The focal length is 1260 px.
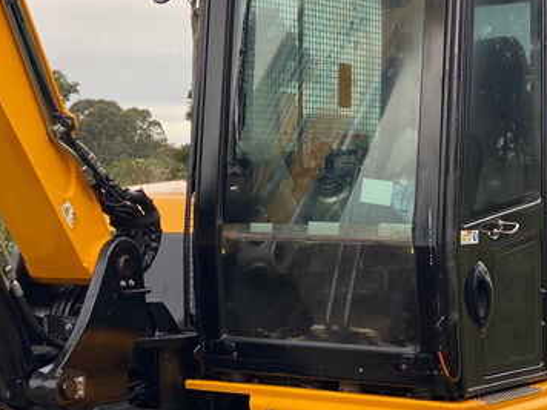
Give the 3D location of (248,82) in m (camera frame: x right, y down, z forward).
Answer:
(-0.10, -0.46, 4.73)

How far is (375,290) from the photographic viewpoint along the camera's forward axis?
4412 millimetres

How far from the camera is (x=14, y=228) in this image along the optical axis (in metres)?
4.41

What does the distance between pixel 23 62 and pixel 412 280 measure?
59.3 inches

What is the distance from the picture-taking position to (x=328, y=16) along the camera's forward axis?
455cm

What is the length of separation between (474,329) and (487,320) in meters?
0.10

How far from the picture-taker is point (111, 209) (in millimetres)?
4482

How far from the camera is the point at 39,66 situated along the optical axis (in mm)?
4216

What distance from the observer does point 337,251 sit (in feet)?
14.7

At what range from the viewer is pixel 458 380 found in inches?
169

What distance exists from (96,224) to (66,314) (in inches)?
14.1

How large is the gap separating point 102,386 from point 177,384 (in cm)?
47

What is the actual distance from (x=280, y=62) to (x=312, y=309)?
3.02ft

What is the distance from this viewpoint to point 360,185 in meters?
4.46

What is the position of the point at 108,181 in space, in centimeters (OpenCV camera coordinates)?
(-59, -8, 446)

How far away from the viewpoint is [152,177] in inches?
592

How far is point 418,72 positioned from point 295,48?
19.6 inches

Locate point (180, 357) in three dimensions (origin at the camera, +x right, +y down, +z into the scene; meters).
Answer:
(-0.35, 0.58, 4.79)
